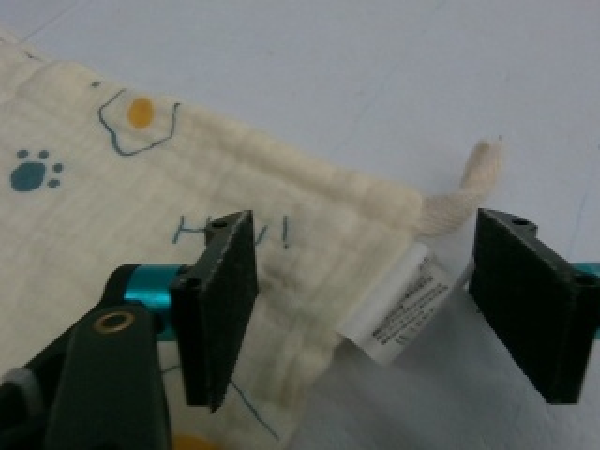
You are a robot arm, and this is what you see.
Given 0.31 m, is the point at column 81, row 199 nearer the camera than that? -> yes
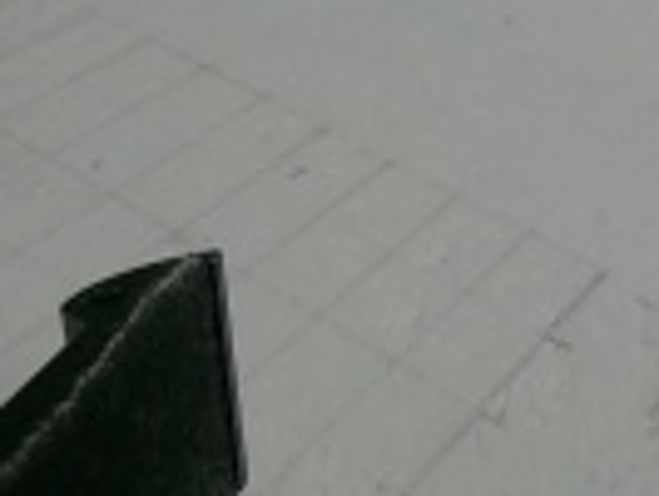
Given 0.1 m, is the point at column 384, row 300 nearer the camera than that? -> no
